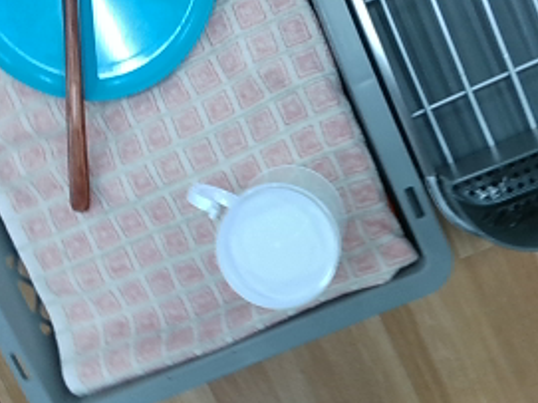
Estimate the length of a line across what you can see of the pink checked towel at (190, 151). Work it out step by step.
Real size ≈ 24.8 cm
Edge pixels: (7, 225), (341, 91)
Size in pixels = √((341 - 7)² + (225 - 91)²) = 360 px
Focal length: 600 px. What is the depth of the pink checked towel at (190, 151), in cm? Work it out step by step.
Depth = focal length × real size / size in pixels = 600 × 24.8 / 360 = 41.3 cm
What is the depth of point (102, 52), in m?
0.384
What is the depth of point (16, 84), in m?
0.404
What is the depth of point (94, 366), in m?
0.413
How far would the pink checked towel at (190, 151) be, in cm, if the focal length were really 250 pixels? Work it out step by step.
Depth = focal length × real size / size in pixels = 250 × 24.8 / 360 = 17.2 cm
